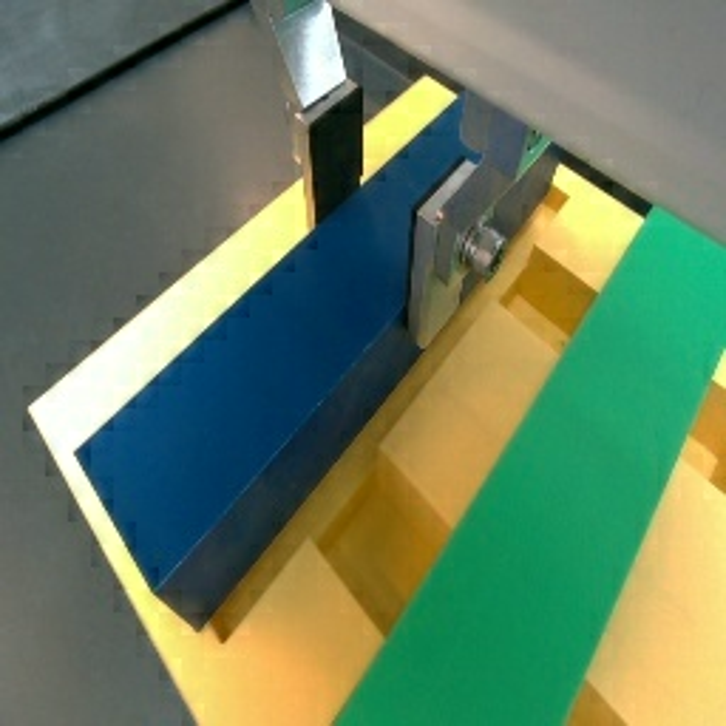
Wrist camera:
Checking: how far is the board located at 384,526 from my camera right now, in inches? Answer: The camera is 6.4in from the board located at 384,526.
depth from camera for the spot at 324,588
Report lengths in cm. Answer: Around 13.1cm.
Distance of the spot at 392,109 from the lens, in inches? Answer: I'd estimate 9.0in.
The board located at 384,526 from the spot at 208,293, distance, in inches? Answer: My estimate is 3.9in.
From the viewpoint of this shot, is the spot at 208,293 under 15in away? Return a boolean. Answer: True
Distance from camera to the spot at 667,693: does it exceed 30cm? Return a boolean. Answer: False
